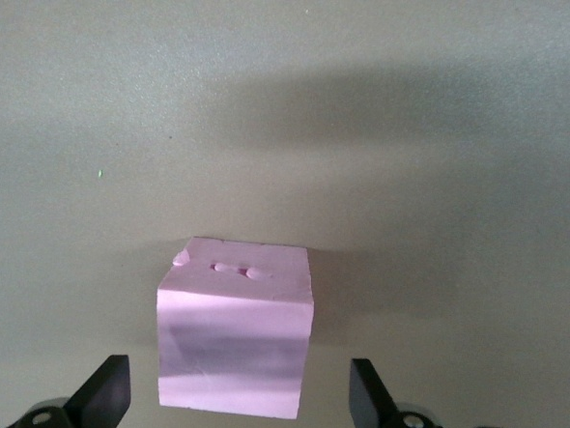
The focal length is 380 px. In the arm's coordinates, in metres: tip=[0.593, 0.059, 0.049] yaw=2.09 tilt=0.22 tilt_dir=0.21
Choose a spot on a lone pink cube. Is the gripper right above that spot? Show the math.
Lone pink cube: at (234, 328)
Spot straight below the gripper: (240, 377)
Gap right in the picture: about -0.002 m
Gap up in the picture: about 0.027 m
Picture right, in the arm's axes = (cos(yaw), sin(yaw)) = (cos(2.09), sin(2.09)) = (-0.496, 0.868)
Picture up, in the arm's axes = (-sin(yaw), cos(yaw)) = (-0.868, -0.496)
Move = gap right * picture right + gap up * picture up = -0.002 * (-0.496, 0.868) + 0.027 * (-0.868, -0.496) = (-0.022, -0.015) m
Target = tip + move = (0.593, 0.059) + (-0.022, -0.015) = (0.571, 0.044) m
Distance to move = sqrt((-0.022)^2 + (-0.015)^2) = 0.027 m
Lined up (within 0.02 m)? 0.027 >= 0.02, so no
